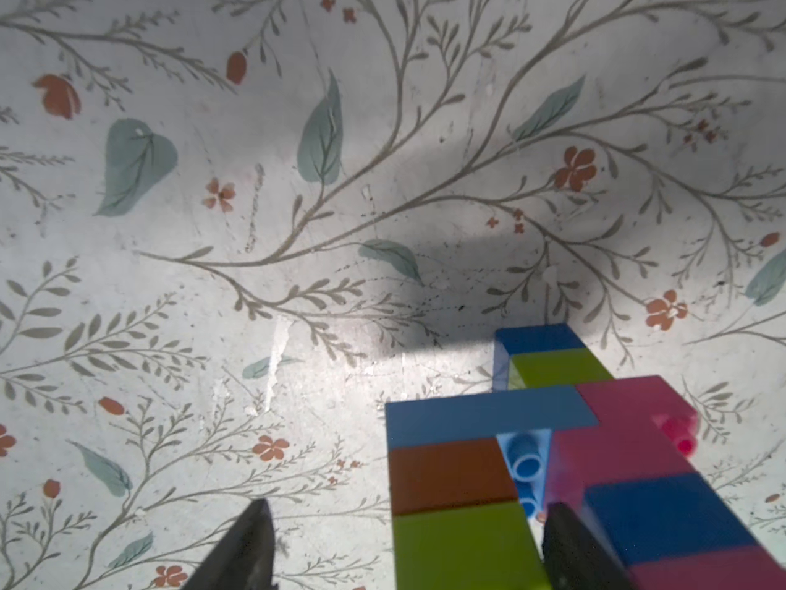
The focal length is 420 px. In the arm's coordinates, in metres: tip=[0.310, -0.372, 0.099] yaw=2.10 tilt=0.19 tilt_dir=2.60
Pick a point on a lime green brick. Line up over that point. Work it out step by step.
Lime green brick: pixel (473, 584)
Going straight down, the gripper lands at: (422, 525)
Gap right in the picture: about 0.008 m
Gap up in the picture: about 0.000 m
Picture right, in the arm's axes = (cos(yaw), sin(yaw)) = (cos(2.10), sin(2.10)) = (-0.505, 0.863)
Picture up, in the arm's axes = (-sin(yaw), cos(yaw)) = (-0.863, -0.505)
Move = gap right * picture right + gap up * picture up = 0.008 * (-0.505, 0.863) + 0.000 * (-0.863, -0.505) = (-0.004, 0.007) m
Target = tip + move = (0.310, -0.372) + (-0.004, 0.007) = (0.306, -0.365) m
Distance to move = sqrt((-0.004)^2 + 0.007^2) = 0.008 m
Already lined up (within 0.02 m)? 0.008 < 0.02, so yes
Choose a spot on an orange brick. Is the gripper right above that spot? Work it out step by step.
Orange brick: pixel (440, 475)
Going straight down, the gripper lands at: (422, 525)
Gap right in the picture: about 0.007 m
Gap up in the picture: about 0.002 m
Picture right, in the arm's axes = (cos(yaw), sin(yaw)) = (cos(2.10), sin(2.10)) = (-0.505, 0.863)
Picture up, in the arm's axes = (-sin(yaw), cos(yaw)) = (-0.863, -0.505)
Move = gap right * picture right + gap up * picture up = 0.007 * (-0.505, 0.863) + 0.002 * (-0.863, -0.505) = (-0.005, 0.005) m
Target = tip + move = (0.310, -0.372) + (-0.005, 0.005) = (0.305, -0.367) m
Distance to move = sqrt((-0.005)^2 + 0.005^2) = 0.007 m
Lined up (within 0.02 m)? 0.007 < 0.02, so yes
